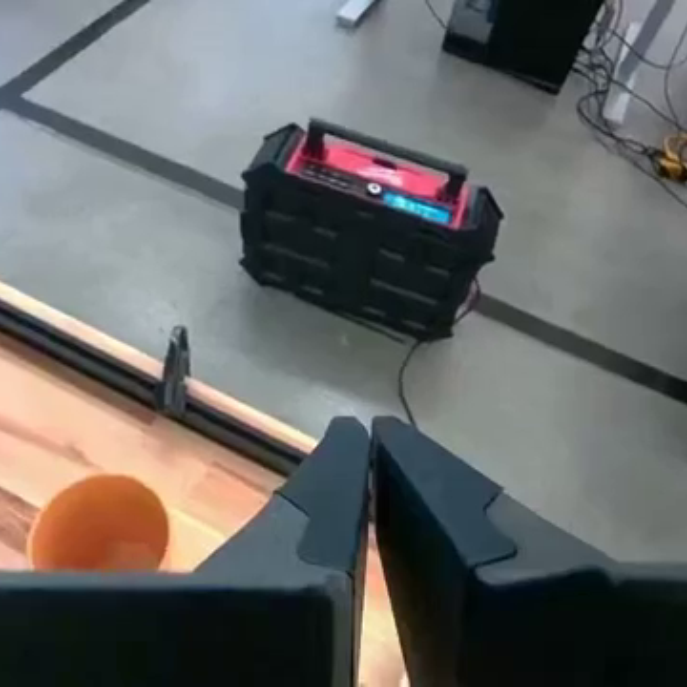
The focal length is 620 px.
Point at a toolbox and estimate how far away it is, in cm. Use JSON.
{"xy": [371, 228], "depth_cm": 129.7}
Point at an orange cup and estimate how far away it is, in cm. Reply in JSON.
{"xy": [98, 531], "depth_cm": 39.0}
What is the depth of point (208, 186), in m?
1.745
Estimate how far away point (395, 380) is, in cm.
146.7
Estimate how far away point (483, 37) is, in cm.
220.4
